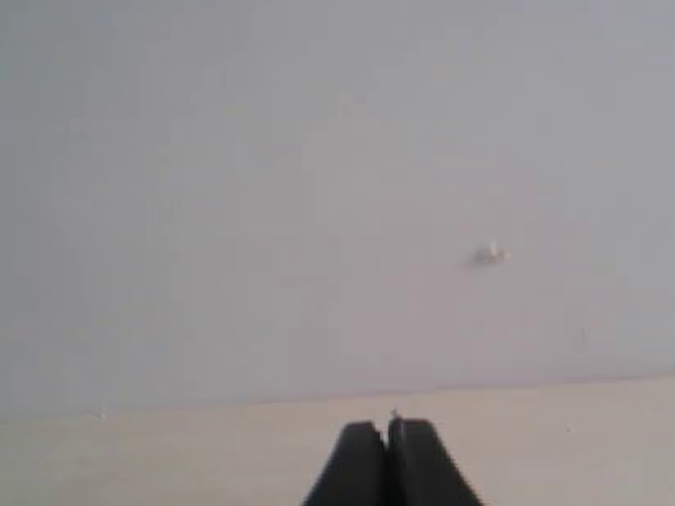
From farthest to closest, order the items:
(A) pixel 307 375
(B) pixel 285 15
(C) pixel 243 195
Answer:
1. (A) pixel 307 375
2. (C) pixel 243 195
3. (B) pixel 285 15

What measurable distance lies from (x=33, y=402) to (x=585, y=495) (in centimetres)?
45.2

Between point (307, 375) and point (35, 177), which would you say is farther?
point (307, 375)

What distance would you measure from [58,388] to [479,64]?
0.431 metres

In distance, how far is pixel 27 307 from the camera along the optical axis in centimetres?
65.3

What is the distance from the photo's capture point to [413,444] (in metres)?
0.106

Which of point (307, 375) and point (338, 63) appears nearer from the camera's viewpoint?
point (338, 63)

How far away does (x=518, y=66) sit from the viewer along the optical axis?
57.6 cm

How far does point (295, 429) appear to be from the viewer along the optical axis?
66.2 centimetres

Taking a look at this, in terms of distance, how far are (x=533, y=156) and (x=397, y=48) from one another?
13.4cm

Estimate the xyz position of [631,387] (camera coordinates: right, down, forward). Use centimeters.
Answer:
(25.6, 11.7, 69.2)

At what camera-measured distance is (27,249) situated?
2.068 feet

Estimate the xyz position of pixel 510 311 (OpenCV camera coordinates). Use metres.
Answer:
(0.145, 0.049, 0.668)

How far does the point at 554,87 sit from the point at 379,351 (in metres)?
0.257

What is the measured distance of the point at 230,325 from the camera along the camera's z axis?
0.666 m

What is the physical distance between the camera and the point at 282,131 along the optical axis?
0.593m

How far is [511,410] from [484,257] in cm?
13.3

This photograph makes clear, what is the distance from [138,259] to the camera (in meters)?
0.637

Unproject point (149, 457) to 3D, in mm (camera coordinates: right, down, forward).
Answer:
(-146, 160, 638)

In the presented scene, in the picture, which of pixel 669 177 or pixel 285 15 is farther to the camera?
pixel 669 177

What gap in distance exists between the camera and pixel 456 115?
1.941 ft

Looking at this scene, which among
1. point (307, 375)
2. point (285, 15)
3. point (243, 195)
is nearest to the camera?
point (285, 15)

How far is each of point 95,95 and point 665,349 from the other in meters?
0.506
